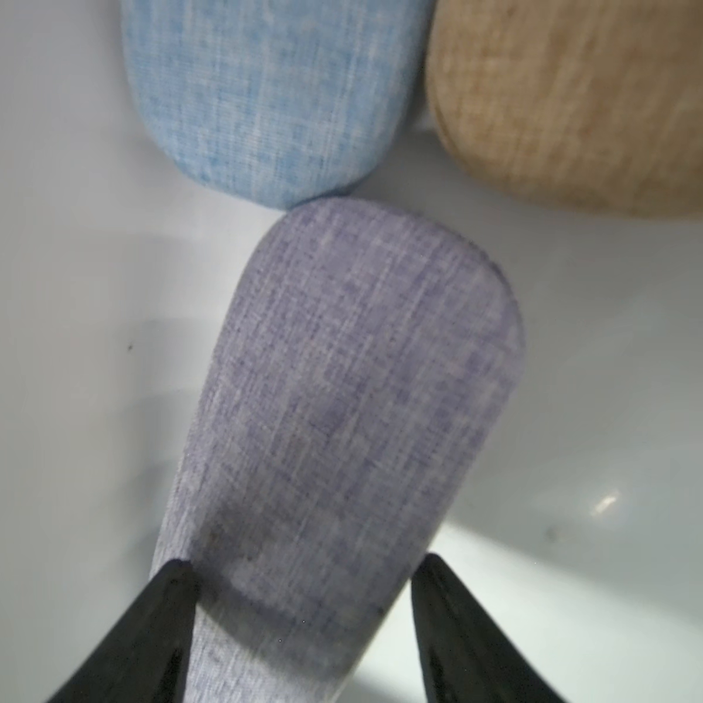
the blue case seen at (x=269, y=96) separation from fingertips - 96 millimetres
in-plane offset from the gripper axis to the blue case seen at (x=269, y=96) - Left by 7 millimetres, up by 94 millimetres
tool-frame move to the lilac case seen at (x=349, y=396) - Right by 8 millimetres, up by 48 millimetres, back by 1 millimetre
